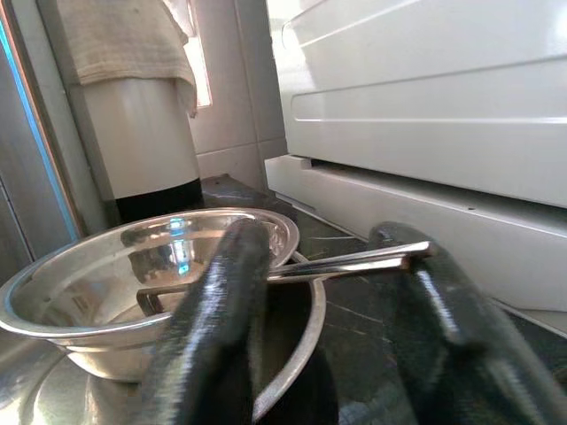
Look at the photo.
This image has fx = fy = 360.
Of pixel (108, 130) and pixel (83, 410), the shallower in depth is pixel (83, 410).
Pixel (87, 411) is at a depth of fifteen centimetres.
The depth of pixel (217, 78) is sixty-three centimetres.
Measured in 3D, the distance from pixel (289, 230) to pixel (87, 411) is twelve centimetres.
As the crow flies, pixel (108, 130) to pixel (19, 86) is seventeen centimetres.
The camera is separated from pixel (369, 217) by thirty-five centimetres.
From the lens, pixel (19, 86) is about twenty-five centimetres away.
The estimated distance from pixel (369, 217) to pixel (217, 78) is forty-two centimetres.
